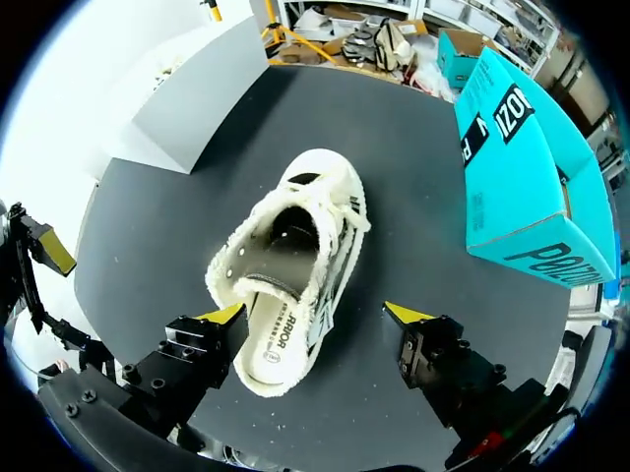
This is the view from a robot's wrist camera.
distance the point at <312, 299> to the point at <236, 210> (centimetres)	17
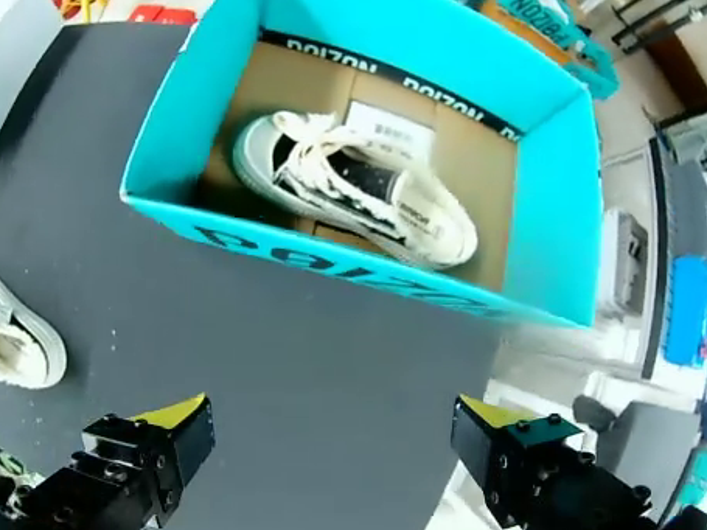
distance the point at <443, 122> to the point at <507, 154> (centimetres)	11
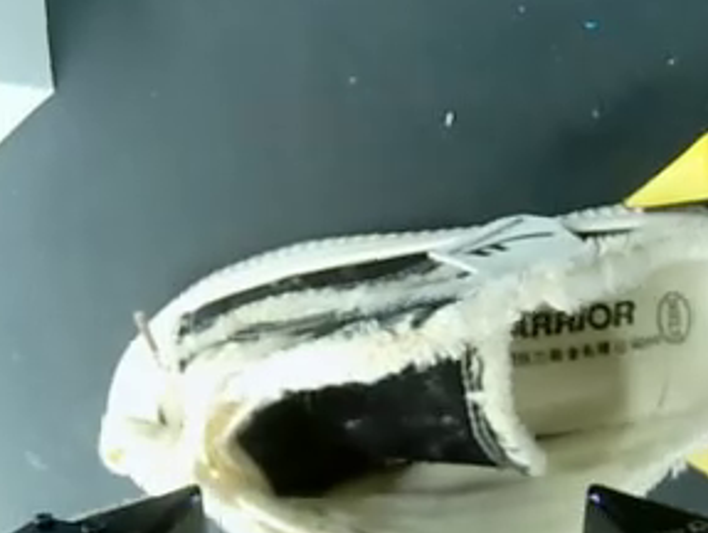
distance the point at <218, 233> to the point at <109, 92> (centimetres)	10
